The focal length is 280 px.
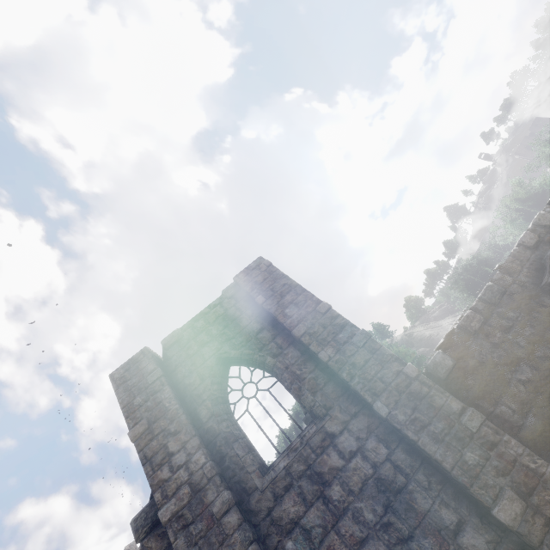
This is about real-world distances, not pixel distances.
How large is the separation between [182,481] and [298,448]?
258 centimetres

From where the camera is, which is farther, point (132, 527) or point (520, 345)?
point (520, 345)

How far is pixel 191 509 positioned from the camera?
5.55 metres

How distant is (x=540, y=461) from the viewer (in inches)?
193

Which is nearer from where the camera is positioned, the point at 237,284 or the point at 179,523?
the point at 179,523

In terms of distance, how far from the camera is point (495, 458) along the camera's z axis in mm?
5043

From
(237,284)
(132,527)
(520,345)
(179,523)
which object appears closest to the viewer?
(179,523)

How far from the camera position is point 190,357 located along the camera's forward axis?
820 cm

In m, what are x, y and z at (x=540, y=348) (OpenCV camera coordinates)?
(6.07, 1.68, 6.27)

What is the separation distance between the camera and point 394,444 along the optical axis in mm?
5758

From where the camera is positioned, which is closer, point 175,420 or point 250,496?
point 250,496

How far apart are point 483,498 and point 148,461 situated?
6.73 m

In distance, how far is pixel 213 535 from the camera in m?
5.21

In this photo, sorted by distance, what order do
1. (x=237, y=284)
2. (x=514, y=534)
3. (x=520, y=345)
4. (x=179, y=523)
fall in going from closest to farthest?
1. (x=514, y=534)
2. (x=179, y=523)
3. (x=520, y=345)
4. (x=237, y=284)

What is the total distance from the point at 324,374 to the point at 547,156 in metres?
39.3

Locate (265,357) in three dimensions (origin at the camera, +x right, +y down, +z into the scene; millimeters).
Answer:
(-275, 2285, 7656)

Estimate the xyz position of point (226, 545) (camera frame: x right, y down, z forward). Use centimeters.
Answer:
(-90, 499, 508)

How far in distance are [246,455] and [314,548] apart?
2.05 m

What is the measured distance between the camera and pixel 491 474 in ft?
16.1

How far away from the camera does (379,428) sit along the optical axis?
6000 mm

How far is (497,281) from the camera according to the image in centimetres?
752

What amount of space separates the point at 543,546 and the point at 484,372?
2862 millimetres

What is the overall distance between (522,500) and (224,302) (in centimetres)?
800
